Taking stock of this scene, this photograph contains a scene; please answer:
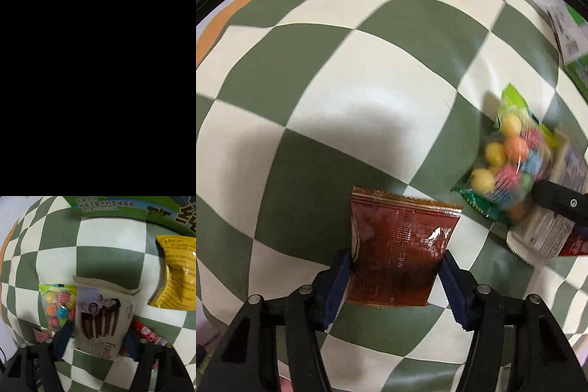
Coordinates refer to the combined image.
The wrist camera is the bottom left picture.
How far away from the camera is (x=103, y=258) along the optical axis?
10.3cm

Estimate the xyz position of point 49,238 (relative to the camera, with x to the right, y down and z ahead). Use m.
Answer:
(-0.081, -0.095, 0.120)

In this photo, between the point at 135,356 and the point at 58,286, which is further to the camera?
the point at 58,286

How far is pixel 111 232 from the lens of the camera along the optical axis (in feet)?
0.31

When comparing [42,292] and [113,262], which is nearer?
[113,262]

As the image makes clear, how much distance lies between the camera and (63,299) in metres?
0.12

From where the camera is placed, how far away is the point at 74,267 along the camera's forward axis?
11.4 centimetres

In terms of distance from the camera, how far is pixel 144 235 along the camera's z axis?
8.2 cm

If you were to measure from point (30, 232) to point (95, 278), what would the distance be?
0.21 meters

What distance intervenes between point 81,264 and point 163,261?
99 millimetres

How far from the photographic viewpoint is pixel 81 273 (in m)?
0.11

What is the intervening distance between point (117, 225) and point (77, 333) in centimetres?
14.6

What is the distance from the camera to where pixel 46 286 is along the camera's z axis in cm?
13.4

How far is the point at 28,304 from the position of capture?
15.6 cm

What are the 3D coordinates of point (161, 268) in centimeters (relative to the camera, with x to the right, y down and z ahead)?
(7.3, -3.0, 8.5)

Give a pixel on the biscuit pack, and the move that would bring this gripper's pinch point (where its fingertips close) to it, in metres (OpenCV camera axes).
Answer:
[102,316], offset (0.007, -0.018, -0.030)

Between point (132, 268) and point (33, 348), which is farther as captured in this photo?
point (132, 268)

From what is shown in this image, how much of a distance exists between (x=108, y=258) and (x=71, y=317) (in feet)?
0.29
